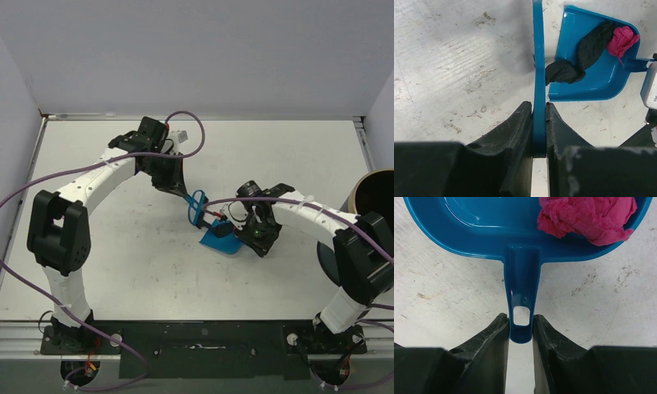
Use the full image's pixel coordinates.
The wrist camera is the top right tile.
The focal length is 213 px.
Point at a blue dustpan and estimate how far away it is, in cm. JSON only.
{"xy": [594, 84], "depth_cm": 33.0}
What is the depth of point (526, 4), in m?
0.234
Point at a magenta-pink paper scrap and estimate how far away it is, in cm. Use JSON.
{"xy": [623, 40], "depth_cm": 28.7}
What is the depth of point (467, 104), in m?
0.247
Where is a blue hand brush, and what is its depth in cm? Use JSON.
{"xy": [538, 50], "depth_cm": 15.1}
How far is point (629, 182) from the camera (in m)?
0.030
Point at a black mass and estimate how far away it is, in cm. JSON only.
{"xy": [585, 54], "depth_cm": 28.0}
